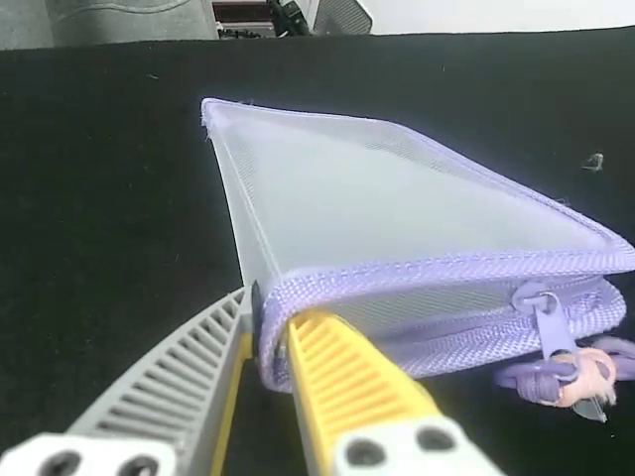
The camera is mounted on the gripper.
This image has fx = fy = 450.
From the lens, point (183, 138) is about 0.305 m away.
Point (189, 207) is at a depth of 0.271 m.
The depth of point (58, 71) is 0.323 m.
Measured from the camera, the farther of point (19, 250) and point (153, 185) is point (153, 185).
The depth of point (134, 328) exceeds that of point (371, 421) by 0.141 m.
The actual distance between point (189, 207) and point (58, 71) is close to 0.155 m.
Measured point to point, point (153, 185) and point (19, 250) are 0.079 m apart.
